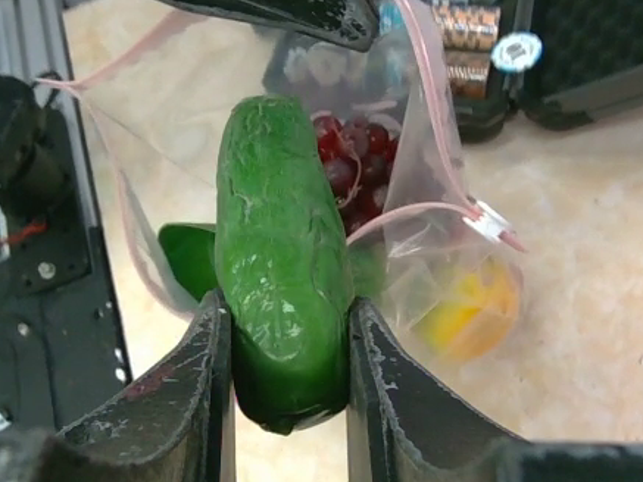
3D distance between point [233, 260] and point [264, 415] (inches):
1.3
closer one (point [233, 260], point [604, 143]):
point [233, 260]
extra camera distance point [611, 413] compared to point [264, 415] (inches):
12.6
